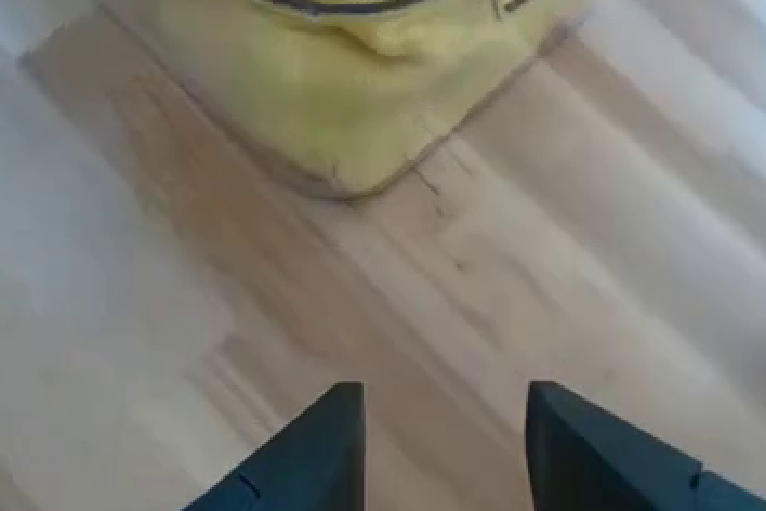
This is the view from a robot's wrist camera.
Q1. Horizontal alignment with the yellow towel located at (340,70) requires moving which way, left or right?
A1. left

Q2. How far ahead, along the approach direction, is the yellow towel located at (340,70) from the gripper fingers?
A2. around 10.5 cm

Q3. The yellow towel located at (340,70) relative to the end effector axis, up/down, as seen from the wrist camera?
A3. 4.5 cm up

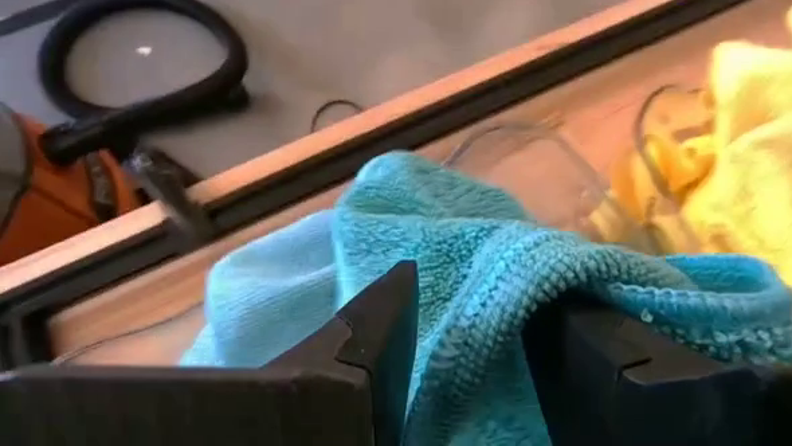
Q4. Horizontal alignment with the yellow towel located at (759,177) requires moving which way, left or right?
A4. right

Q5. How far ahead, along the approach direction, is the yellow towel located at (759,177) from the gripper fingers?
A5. around 9.8 cm

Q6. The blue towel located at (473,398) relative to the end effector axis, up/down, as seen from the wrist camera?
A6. 1.3 cm down

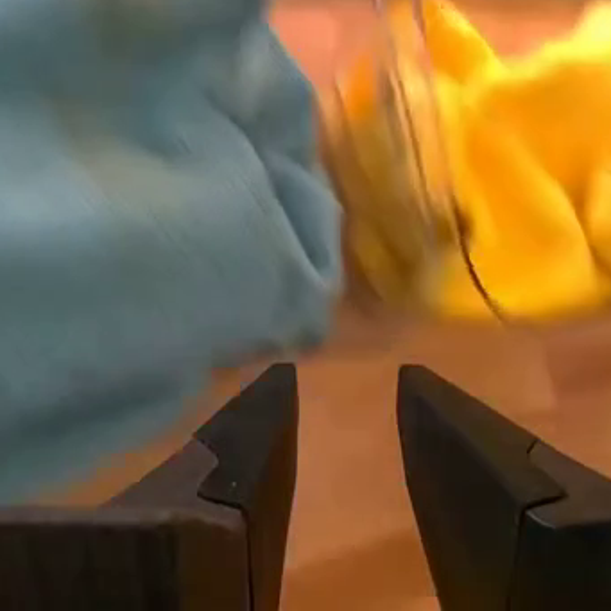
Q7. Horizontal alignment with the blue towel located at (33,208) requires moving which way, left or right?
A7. left

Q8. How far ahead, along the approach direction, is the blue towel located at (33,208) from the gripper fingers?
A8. around 5.2 cm

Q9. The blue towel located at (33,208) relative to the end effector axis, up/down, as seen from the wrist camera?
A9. 2.5 cm up

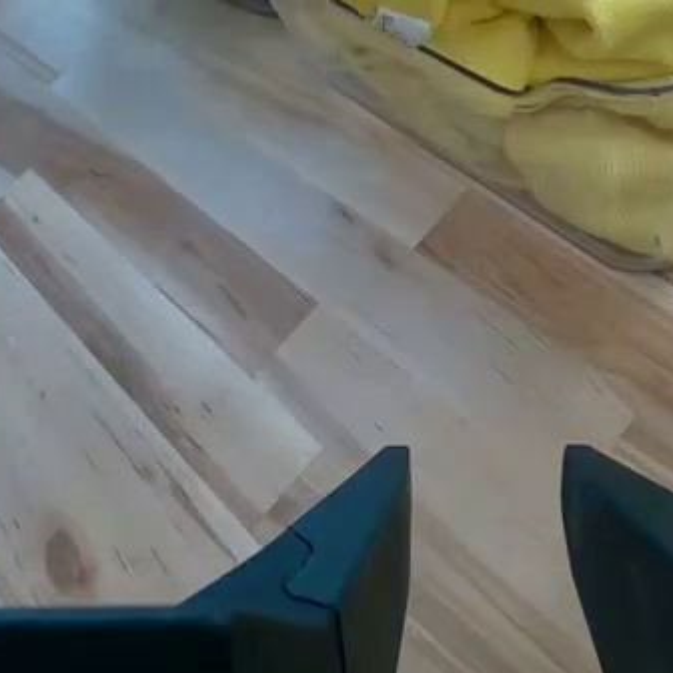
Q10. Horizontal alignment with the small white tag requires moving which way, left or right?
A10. left

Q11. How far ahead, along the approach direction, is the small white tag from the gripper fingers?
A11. around 15.4 cm

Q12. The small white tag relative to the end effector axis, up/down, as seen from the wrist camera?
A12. 8.4 cm up

